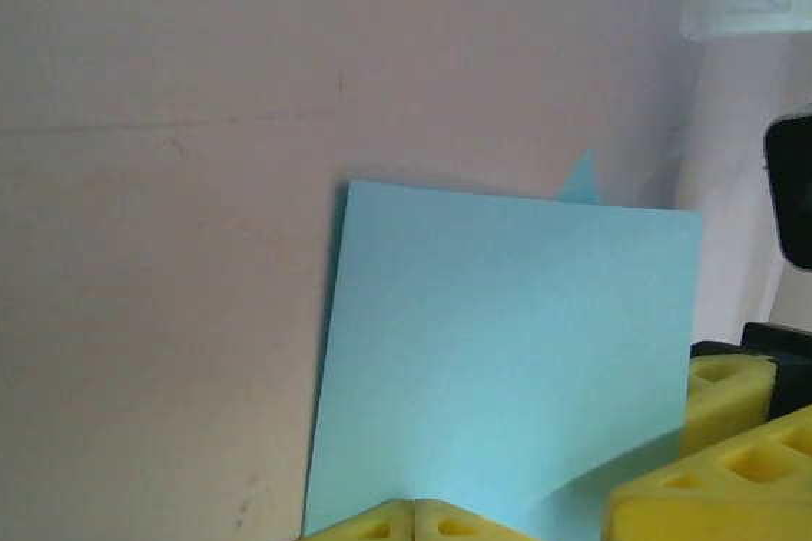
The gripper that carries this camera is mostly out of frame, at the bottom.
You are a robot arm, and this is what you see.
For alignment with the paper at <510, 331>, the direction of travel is right.
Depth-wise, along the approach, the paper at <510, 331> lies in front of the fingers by 1.7 centimeters.
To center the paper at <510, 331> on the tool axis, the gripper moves 1.6 centimeters to the right and 2.8 centimeters up.
